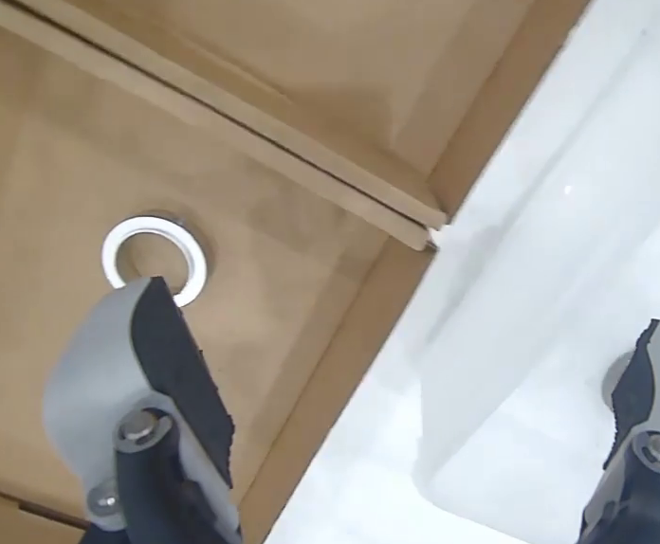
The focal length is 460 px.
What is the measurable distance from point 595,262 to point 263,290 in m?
0.188

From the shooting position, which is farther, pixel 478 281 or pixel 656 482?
pixel 478 281

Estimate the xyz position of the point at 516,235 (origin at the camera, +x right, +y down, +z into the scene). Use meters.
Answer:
(0.101, -0.020, 0.236)

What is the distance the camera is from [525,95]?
0.159 meters

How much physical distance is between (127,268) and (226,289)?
49mm

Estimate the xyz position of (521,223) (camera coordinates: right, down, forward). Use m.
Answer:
(0.102, -0.027, 0.234)

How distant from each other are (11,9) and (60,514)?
30.6cm

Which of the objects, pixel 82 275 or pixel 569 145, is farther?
pixel 82 275

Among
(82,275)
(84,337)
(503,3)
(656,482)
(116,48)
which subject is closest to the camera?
(656,482)

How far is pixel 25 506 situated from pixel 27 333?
0.137 m

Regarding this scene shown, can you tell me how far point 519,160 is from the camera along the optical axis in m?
0.224

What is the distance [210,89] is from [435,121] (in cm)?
10.8

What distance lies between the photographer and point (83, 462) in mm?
85

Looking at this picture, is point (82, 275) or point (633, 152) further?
point (82, 275)

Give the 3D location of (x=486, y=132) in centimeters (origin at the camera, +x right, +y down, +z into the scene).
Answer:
(6.3, -5.7, 17.9)

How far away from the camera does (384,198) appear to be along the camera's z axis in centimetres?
16.8

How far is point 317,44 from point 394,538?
0.325 metres

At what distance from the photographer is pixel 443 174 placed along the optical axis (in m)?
0.207

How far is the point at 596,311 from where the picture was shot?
0.816 ft

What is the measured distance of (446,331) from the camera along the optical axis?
25.8cm

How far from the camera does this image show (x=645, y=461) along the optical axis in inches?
2.75

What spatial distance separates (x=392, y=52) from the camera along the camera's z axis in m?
0.212

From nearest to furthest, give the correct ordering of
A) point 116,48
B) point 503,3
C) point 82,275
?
1. point 116,48
2. point 503,3
3. point 82,275
